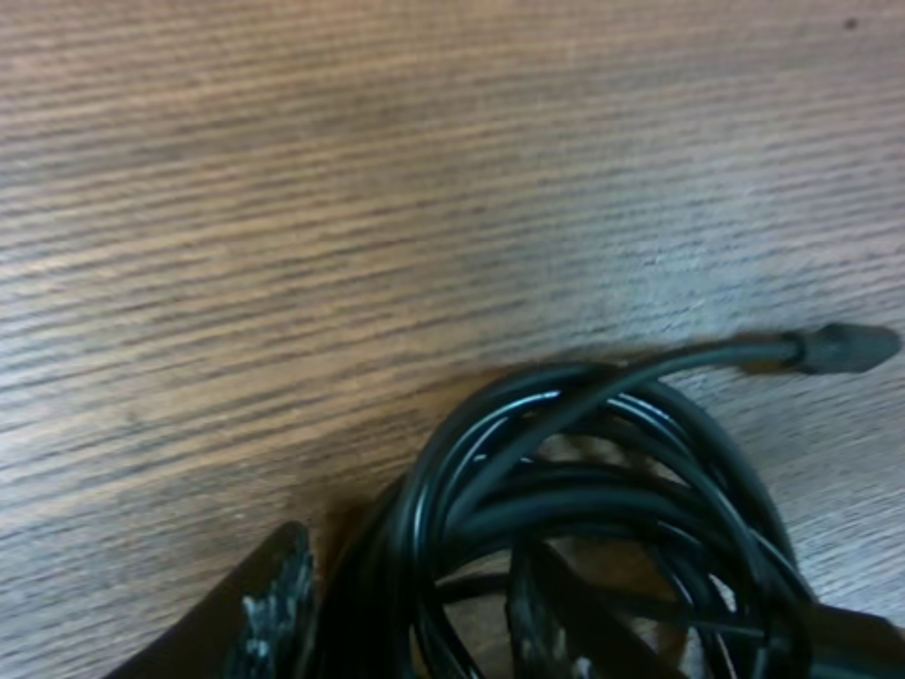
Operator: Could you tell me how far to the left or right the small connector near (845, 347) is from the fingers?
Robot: right: 97 mm
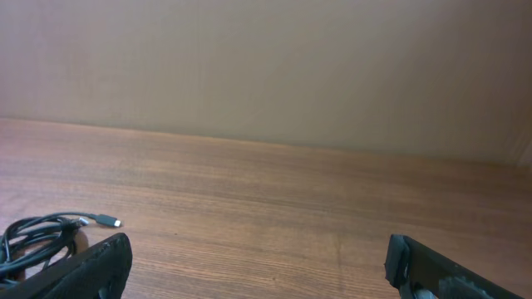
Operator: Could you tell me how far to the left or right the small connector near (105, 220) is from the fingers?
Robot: left: 213 mm
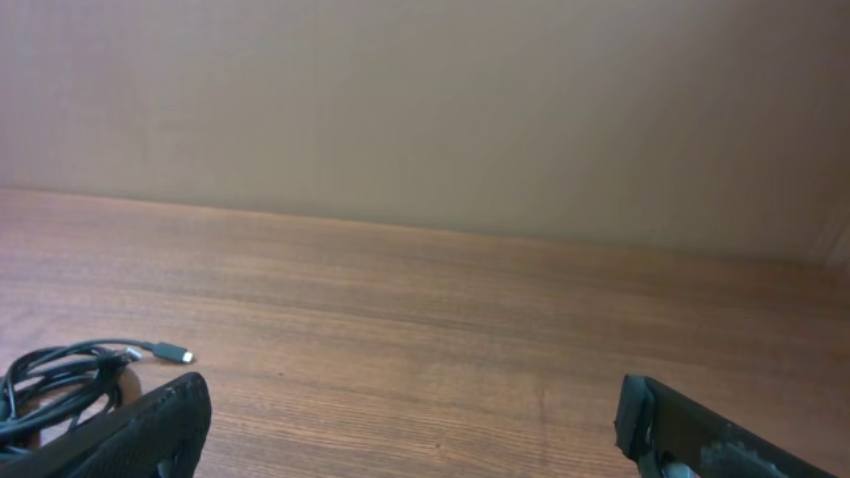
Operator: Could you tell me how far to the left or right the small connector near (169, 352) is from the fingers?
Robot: left: 213 mm
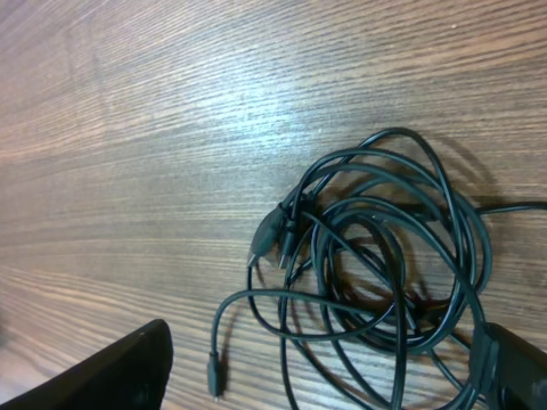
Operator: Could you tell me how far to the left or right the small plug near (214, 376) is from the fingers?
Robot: left: 81 mm
